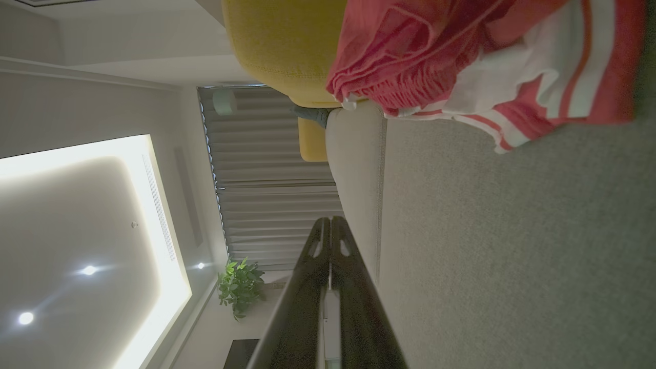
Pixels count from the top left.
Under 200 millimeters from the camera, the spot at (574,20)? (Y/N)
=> Y
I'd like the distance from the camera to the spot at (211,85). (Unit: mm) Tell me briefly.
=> About 3352 millimeters from the camera.
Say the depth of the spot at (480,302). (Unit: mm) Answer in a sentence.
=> It's roughly 176 millimeters from the lens.
